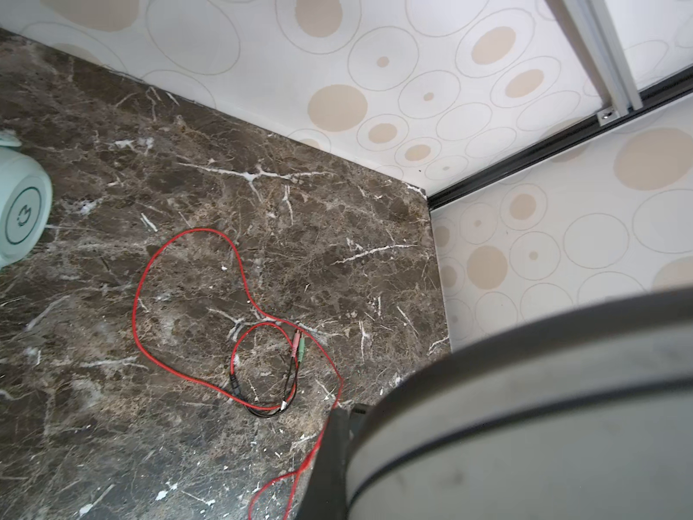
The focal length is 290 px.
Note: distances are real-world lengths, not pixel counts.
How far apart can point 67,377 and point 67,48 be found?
1.186 ft

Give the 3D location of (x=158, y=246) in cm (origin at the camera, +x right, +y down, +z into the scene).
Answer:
(-24.0, -1.6, 38.0)

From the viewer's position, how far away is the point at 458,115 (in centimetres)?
54.0

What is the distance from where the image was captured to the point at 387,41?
396mm

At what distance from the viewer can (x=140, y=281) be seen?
358mm

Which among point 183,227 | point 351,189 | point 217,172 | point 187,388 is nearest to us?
point 187,388

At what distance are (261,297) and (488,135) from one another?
21.38 inches

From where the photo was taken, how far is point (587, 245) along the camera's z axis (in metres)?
0.577

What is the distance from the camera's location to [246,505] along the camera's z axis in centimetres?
37.5

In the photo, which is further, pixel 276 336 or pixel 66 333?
pixel 276 336

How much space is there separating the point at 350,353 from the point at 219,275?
255 millimetres

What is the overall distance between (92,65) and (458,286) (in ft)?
2.665

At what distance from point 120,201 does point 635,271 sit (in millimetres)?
827

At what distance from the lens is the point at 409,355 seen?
0.622m

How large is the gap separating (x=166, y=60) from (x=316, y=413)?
1.693 ft

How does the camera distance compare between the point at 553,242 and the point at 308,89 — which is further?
the point at 553,242

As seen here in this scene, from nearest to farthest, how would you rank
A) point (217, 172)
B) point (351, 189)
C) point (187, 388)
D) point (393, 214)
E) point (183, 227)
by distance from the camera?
point (187, 388), point (183, 227), point (217, 172), point (351, 189), point (393, 214)

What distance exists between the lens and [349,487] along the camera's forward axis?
0.210 ft

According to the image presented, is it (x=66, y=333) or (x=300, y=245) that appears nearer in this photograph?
(x=66, y=333)

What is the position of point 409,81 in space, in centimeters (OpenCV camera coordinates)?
(10.2, -26.6, 46.1)

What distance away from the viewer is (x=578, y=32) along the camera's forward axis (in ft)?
1.174

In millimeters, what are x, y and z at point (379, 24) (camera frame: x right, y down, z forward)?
(42, -283, 373)

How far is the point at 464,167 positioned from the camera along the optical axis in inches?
28.33
